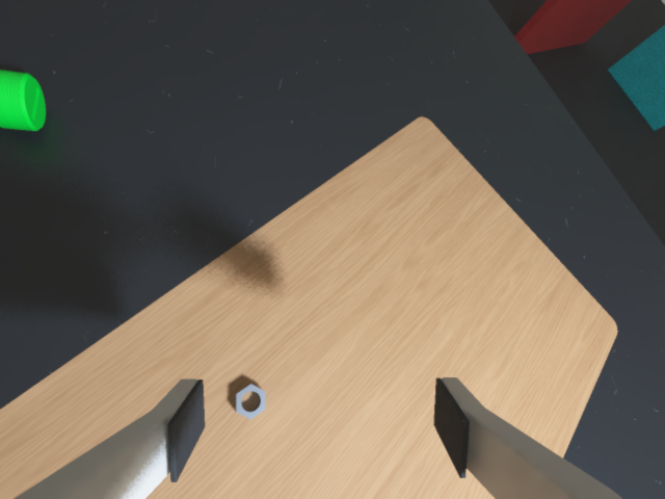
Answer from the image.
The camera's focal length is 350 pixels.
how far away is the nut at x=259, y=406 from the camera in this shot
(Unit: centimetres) 23.8 cm.
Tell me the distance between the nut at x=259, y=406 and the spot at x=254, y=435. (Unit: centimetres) 2.1 cm.
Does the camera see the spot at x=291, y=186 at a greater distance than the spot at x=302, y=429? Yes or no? Yes.
